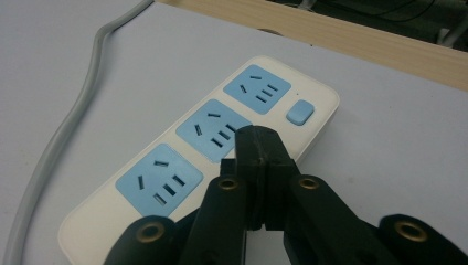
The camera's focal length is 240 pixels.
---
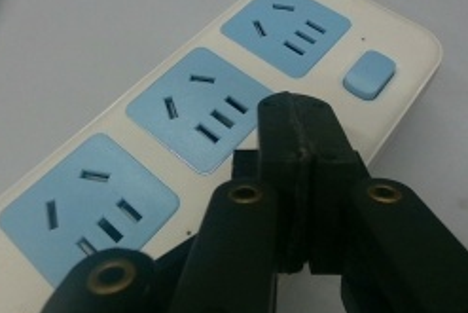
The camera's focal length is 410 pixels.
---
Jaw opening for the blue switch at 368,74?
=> 12 mm.
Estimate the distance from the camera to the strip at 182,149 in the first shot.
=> 134 mm.
